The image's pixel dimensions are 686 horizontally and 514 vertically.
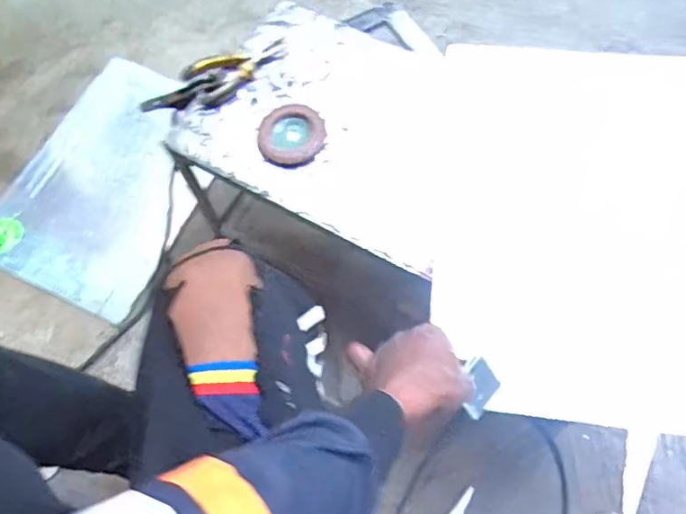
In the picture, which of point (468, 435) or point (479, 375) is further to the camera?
point (468, 435)

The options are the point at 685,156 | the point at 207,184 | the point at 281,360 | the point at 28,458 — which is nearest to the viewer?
the point at 281,360

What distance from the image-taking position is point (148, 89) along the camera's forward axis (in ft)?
3.749

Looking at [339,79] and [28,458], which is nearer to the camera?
[28,458]

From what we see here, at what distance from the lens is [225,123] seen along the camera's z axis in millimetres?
733

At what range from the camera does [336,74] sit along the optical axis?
2.499ft

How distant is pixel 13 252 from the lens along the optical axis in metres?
0.982

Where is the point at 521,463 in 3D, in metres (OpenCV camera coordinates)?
(0.273, 0.315, 0.835)

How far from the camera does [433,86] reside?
77.4 cm

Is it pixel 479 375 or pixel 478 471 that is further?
pixel 478 471

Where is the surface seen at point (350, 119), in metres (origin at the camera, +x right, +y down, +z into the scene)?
(0.009, -0.186, 0.738)

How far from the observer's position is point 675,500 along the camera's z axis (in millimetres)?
812

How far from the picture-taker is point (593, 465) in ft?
2.729

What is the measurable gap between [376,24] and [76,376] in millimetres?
937

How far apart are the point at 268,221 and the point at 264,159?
30.4 centimetres

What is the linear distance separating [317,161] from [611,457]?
63.0cm

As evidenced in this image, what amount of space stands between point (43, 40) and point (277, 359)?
3.639ft

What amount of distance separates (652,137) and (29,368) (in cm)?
77.6

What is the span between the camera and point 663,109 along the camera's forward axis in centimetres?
72.7

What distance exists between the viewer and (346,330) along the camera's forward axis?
3.027 ft

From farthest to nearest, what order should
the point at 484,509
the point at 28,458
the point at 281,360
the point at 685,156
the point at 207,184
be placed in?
1. the point at 207,184
2. the point at 484,509
3. the point at 685,156
4. the point at 28,458
5. the point at 281,360

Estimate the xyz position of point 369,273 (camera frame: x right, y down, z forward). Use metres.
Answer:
(0.047, 0.029, 0.950)

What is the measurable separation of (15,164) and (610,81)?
108.5 centimetres
